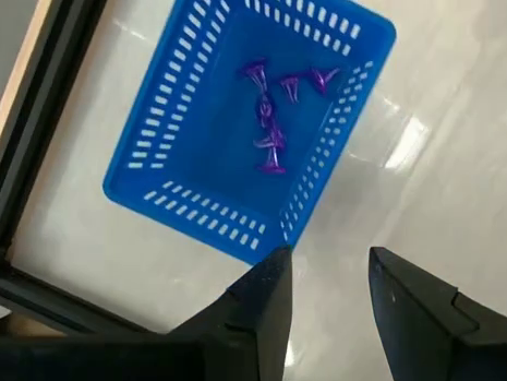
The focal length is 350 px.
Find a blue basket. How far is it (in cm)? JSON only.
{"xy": [166, 174], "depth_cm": 24.1}
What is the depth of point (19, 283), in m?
0.254
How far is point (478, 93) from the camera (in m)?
0.243
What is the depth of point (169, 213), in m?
0.206
